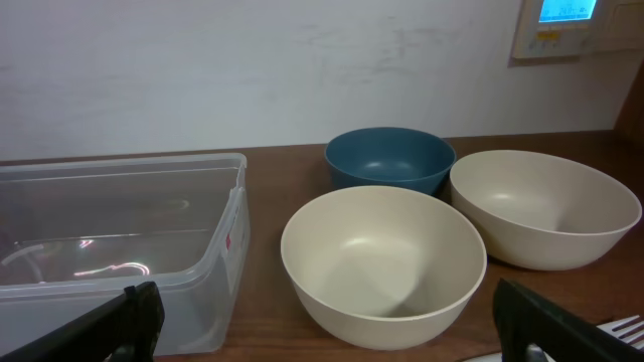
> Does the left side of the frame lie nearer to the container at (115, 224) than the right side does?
yes
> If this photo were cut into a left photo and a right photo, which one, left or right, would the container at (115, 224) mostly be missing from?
right
